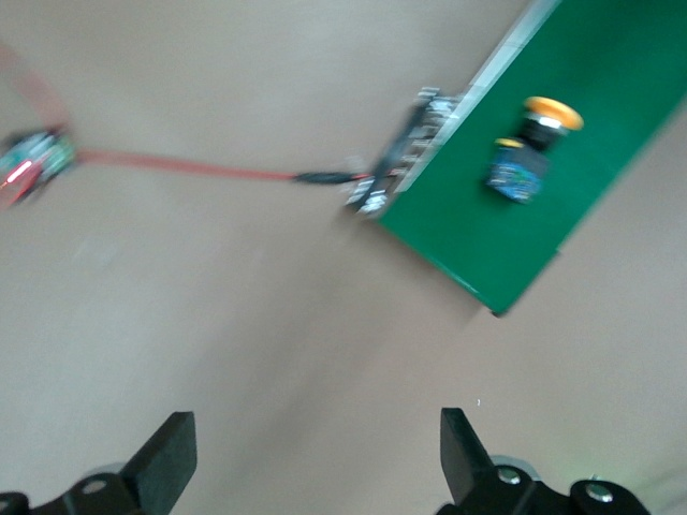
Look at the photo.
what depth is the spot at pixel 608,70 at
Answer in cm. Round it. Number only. 33
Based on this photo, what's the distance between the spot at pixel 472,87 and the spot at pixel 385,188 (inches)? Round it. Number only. 6
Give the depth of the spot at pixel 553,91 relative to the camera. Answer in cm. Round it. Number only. 33
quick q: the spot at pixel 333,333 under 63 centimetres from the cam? yes
